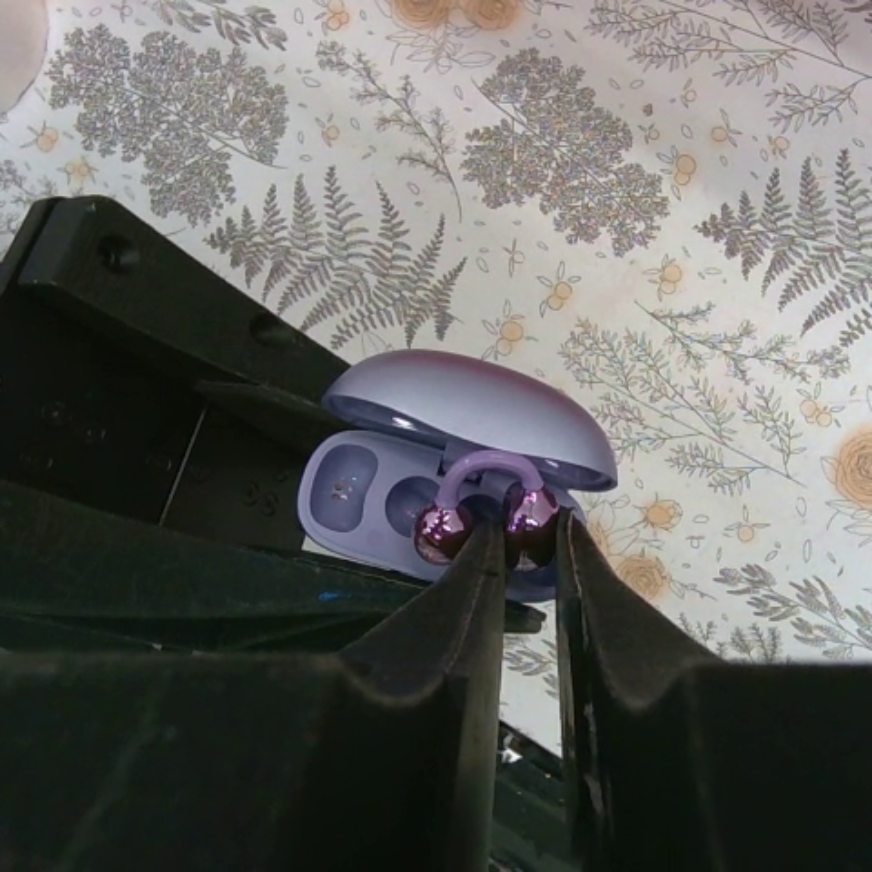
Input: By how much, and which way, is the lavender charging case at (422, 407) off to the side of the gripper?
Output: 21 mm left.
Input: Along the gripper's pointing direction, how far is the fingertip plane from the lavender charging case at (422, 407)?
Output: 13 mm.
